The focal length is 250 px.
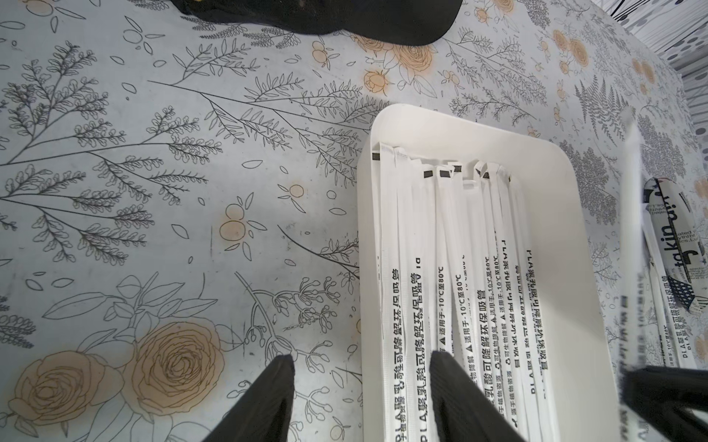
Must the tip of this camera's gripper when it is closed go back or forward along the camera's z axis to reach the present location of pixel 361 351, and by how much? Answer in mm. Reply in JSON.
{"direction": "forward", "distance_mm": 56}

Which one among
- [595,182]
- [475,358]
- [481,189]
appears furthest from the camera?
[595,182]

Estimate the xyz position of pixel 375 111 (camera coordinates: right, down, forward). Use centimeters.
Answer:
(1.4, -7.8, 18.7)

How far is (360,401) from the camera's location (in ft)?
0.478

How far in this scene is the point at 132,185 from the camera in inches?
4.81

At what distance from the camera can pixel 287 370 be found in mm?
89

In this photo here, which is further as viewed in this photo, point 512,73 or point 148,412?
point 512,73

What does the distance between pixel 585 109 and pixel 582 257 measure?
22.4 centimetres

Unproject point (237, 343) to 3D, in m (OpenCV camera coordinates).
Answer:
(-0.061, 0.058, 0.127)

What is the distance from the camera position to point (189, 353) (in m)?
0.119

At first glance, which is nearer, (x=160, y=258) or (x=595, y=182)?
(x=160, y=258)

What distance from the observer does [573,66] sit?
317 millimetres

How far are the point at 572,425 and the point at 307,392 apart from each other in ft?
0.700

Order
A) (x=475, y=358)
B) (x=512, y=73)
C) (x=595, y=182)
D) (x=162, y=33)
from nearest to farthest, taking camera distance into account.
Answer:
(x=162, y=33) < (x=475, y=358) < (x=512, y=73) < (x=595, y=182)

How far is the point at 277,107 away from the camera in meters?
0.158

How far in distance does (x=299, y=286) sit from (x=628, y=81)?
553 millimetres

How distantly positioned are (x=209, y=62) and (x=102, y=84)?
0.052 m

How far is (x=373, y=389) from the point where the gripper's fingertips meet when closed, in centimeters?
5.9

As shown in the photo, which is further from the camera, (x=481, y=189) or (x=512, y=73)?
(x=512, y=73)

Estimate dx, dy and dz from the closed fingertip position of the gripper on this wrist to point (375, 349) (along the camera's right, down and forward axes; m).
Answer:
(0.010, 0.018, 0.047)

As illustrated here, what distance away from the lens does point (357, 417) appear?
0.144 m

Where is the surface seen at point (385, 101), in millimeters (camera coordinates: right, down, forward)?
(22, -87, 192)

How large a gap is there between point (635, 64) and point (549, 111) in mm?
285

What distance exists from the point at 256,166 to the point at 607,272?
356 millimetres

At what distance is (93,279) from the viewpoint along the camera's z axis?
0.363 ft

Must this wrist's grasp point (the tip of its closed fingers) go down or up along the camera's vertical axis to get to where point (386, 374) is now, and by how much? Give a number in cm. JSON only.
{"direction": "down", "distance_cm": 3.2}

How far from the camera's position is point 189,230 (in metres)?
0.128
